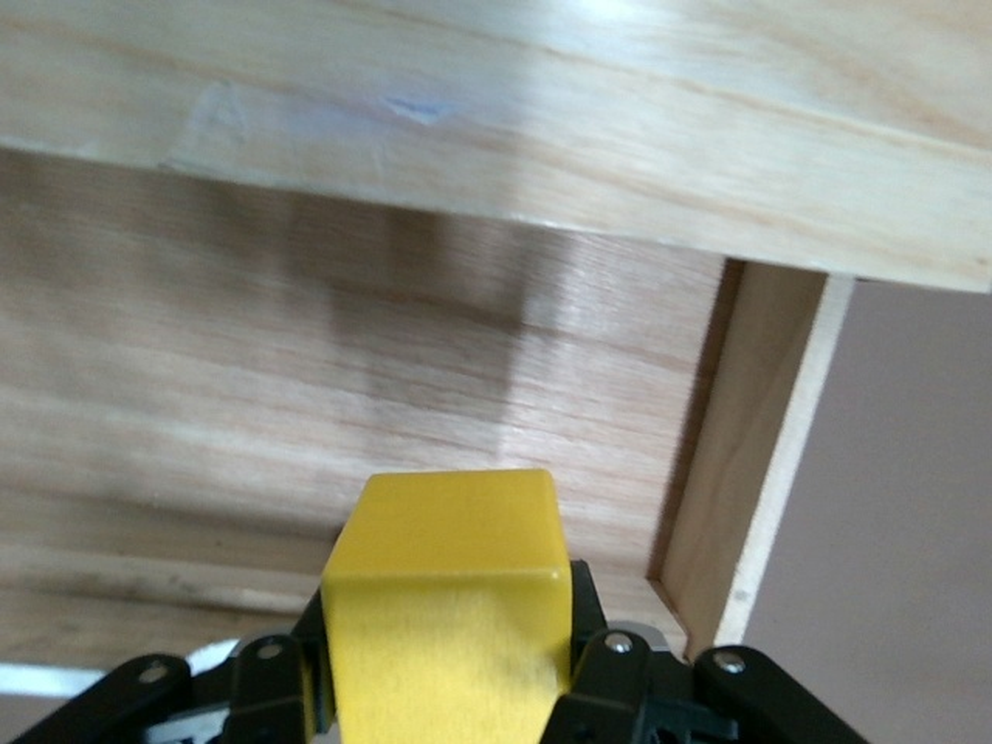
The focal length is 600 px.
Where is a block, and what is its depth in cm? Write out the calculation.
Location: (445, 589)
Edge pixels: (324, 606), (571, 606)
Size in the image = 571 − 324 = 247 px
Physical size ≈ 5.0 cm
Distance = focal length × physical size / size in the image = 600 × 5.0 / 247 = 12.1 cm
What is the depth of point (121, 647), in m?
0.185
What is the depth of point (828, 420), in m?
0.367
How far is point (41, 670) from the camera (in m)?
0.175
